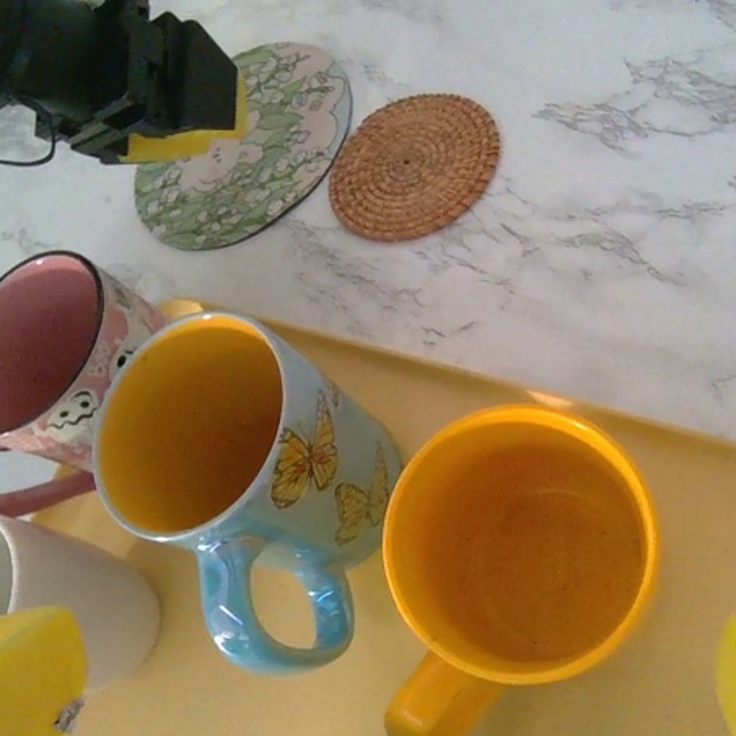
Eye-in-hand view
Suppose the planner mirrors the frame horizontally. Which side, left or right, holds the illustrated coaster at (212, 199)? Format: JSON Answer: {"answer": "right"}
To set a block down between the blue cup at (235, 456) and the pink cup at (43, 346) in the image, which side of the blue cup at (235, 456) should it go on, right or left? Format: JSON Answer: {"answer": "left"}
If you widened the canvas to add room next to the yellow cup at (520, 546) on the side away from the pink cup at (43, 346), which edge would you extend, right or left? Format: JSON Answer: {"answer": "right"}
